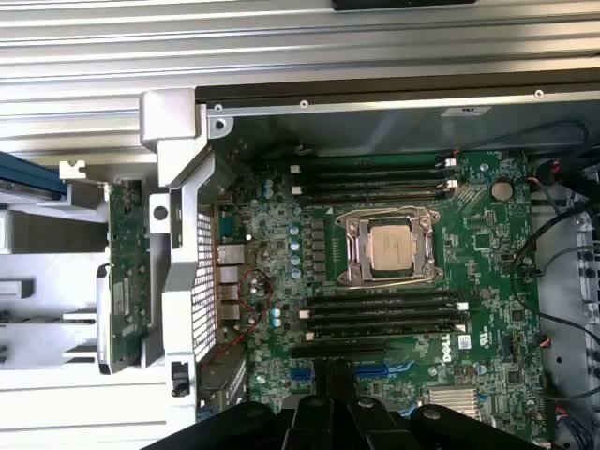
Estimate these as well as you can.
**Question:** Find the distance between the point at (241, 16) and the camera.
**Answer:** Maybe 39.6cm.

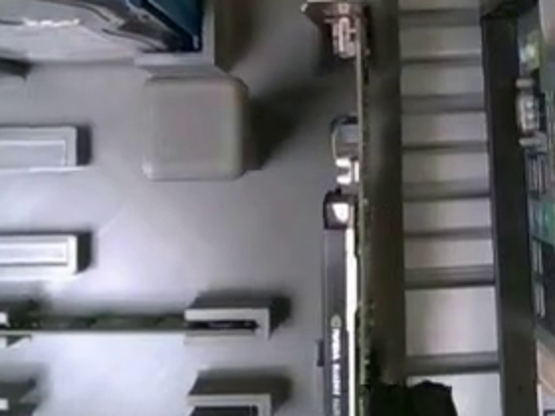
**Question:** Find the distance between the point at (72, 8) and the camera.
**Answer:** Maybe 23.3cm.

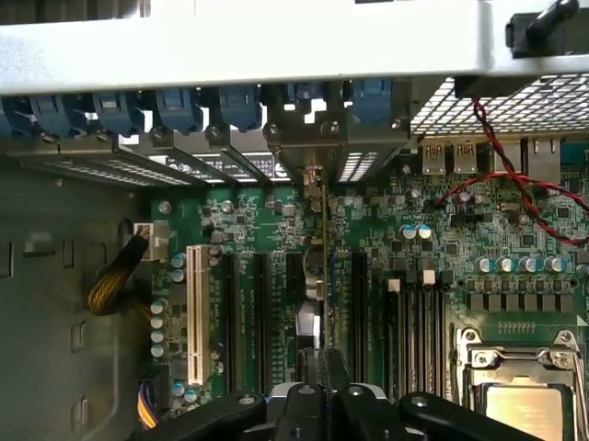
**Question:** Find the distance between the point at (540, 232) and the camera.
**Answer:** Maybe 22.0cm.

